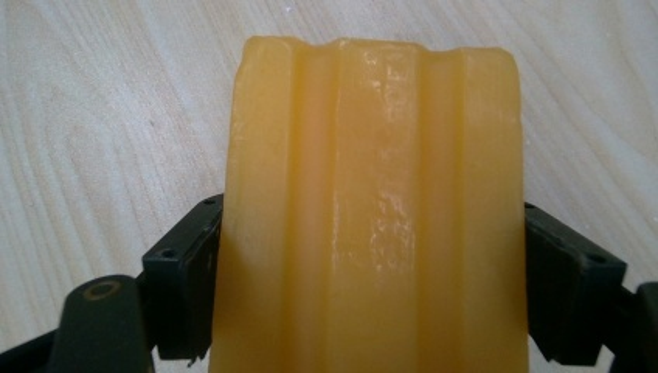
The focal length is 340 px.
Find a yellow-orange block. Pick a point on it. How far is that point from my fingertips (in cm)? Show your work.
Where the fingertips would meet: pixel (355, 206), depth: about 11.2 cm
Yellow-orange block: pixel (371, 275), depth: about 7.3 cm
Ahead = object depth - fingertip depth = 7.3 - 11.2 = -3.9 cm
Right of the fingertips: about 0.1 cm
Down from the fingertips: about 1.3 cm
Distance = sqrt(ahead^2 + right^2 + down^2) = sqrt((-3.9)^2 + 0.1^2 + 1.3^2) = 4.1 cm
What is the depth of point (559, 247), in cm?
6.9
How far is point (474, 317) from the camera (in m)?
0.073
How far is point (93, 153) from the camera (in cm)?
11.0
